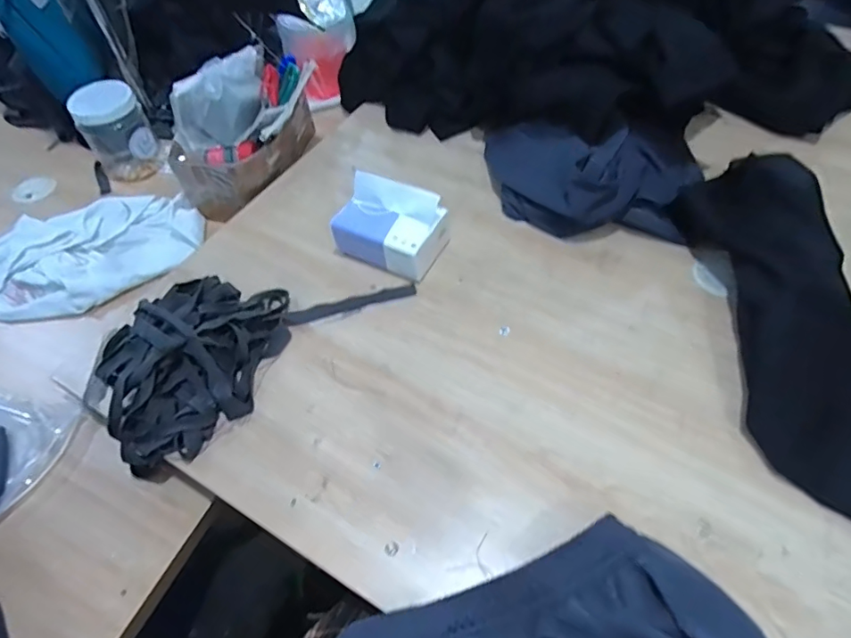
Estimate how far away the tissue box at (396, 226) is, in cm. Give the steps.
Edges: (343, 206), (445, 246)
Actual size ≈ 13.1 cm
Size in pixels = √((445 − 343)² + (246 − 206)²) = 110 px
Focal length ≈ 530 px
Depth = focal length × actual size ÷ size in pixels = 530 × 13.1 ÷ 110 = 63.1 cm
